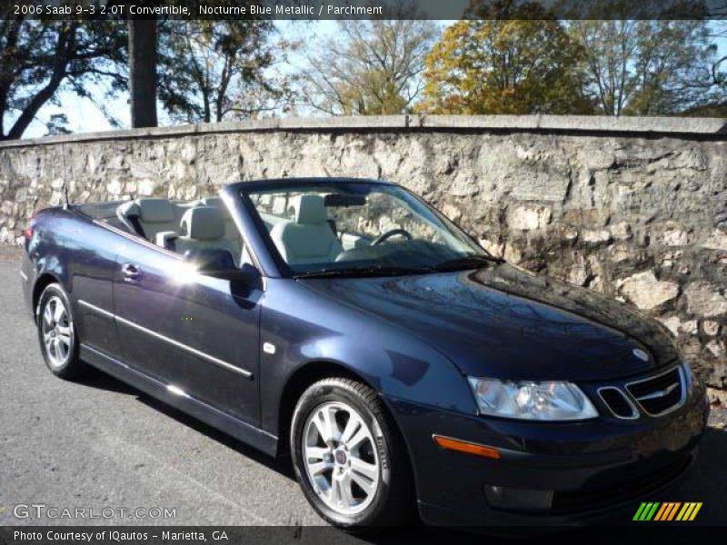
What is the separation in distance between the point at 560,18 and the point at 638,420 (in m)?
37.9

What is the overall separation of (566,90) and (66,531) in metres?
36.7

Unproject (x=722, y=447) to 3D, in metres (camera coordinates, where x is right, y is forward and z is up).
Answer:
(1.98, 4.14, -0.96)

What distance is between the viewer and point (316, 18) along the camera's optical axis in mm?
13523

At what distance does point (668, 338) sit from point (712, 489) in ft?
2.62

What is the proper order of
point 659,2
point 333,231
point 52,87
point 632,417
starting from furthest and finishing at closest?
point 659,2
point 52,87
point 333,231
point 632,417

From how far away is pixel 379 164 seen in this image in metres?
6.98

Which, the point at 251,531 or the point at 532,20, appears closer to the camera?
the point at 251,531

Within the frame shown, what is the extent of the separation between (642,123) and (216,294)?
11.1 feet

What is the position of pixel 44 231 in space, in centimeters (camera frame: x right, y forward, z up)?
(-226, 533, 29)

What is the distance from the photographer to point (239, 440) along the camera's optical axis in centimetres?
371

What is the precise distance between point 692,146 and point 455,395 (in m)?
3.37

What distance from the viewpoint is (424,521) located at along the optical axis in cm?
281

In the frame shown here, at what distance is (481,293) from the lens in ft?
11.6

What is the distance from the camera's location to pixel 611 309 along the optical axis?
3621mm

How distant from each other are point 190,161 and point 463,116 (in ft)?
13.7

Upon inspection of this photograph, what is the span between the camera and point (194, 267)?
3629mm

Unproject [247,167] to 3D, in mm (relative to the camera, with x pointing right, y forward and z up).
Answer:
(-1302, 8445, 1179)

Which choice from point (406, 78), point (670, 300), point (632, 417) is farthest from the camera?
point (406, 78)

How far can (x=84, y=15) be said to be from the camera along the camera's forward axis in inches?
603

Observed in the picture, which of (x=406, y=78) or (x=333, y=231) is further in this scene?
(x=406, y=78)

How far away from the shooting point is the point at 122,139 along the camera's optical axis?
10375 millimetres
